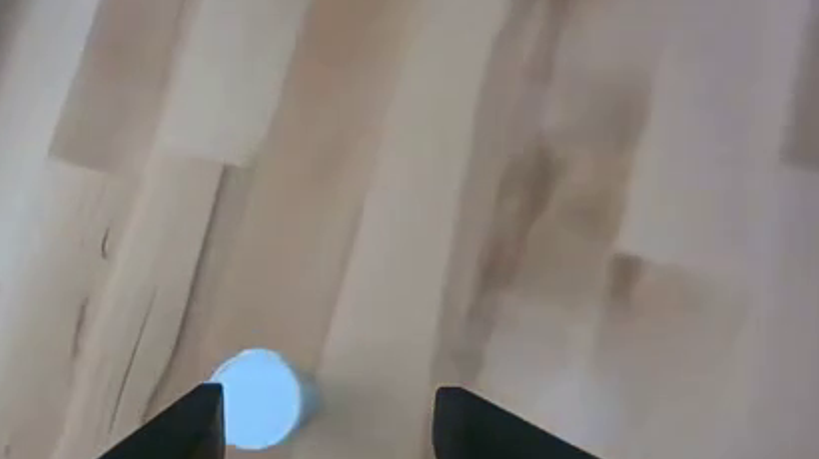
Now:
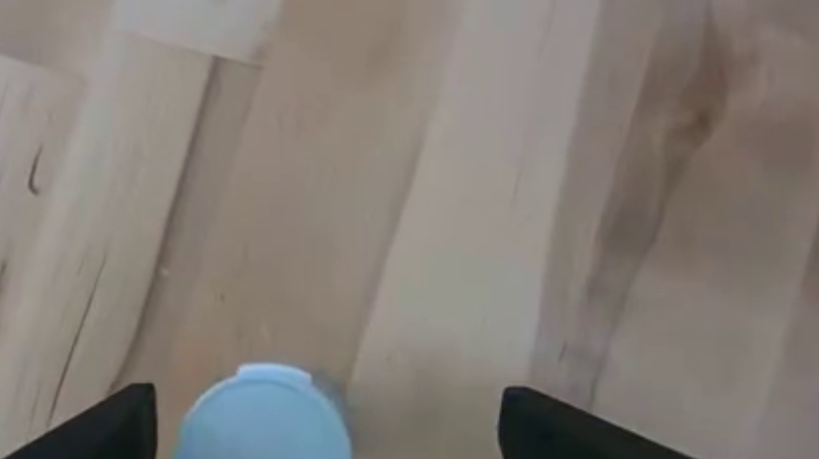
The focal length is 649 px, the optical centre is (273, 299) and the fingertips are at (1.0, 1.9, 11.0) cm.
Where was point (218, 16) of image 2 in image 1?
[227, 138]
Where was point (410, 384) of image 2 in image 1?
[356, 376]
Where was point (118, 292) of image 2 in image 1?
[162, 322]
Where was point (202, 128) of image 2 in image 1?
[217, 212]
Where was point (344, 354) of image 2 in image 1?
[312, 357]
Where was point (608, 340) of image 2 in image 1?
[484, 345]
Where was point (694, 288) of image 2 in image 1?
[538, 309]
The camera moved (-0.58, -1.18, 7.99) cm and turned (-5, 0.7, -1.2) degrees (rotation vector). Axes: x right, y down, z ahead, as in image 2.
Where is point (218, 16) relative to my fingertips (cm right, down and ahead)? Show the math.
In image 1: (227, 138)
Lens distortion: small
Without the rotation = (227, 138) rotated by (5, -0.7, 1.2) degrees = (222, 75)
Shift in y = 75 - 16 = 59 px
Pixels from centre = 75 - 299 = -224 px
Depth = (focal length * move down - pixels from centre * move ahead) / shift = (649 * (-1.18) - (-224) * 7.99) / 59 = (-765.82 - (-1789.76)) / 59 = 1023.94 / 59 = 17.4 cm
Right of the camera = (x - centre x) * depth / focal length = (218 - 273) * 17.4 / 649 = -1.5 cm
Down from the camera = (y - centre y) * depth / focal length = (16 - 299) * 17.4 / 649 = -7.6 cm
From the fingertips = (right, down, depth) - fingertips = (-1.5, -7.6, 17.4) - (1.0, 1.9, 11.0) = (-2.5, -9.5, 6.4) cm
Between the fingers? no
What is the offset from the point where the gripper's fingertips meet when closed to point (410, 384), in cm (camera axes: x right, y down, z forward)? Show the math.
In image 1: (356, 376)
Lens distortion: small
Without the rotation = (356, 376) rotated by (5, -0.7, 1.2) degrees = (346, 321)
Shift in x = 346 - 410 = -64 px
Pixels from centre = 346 - 273 = 73 px
Depth = (focal length * move right - pixels from centre * move ahead) / shift = (649 * (-0.58) - 73 * 7.99) / (-64) = (-376.42 - 583.27) / (-64) = -959.69 / (-64) = 15.0 cm
Right of the camera = (x - centre x) * depth / focal length = (410 - 273) * 15.0 / 649 = 3.2 cm
Down from the camera = (y - centre y) * depth / focal length = (384 - 299) * 15.0 / 649 = 2.0 cm
From the fingertips = (right, down, depth) - fingertips = (3.2, 2.0, 15.0) - (1.0, 1.9, 11.0) = (2.2, 0.1, 4.0) cm
Between the fingers? no
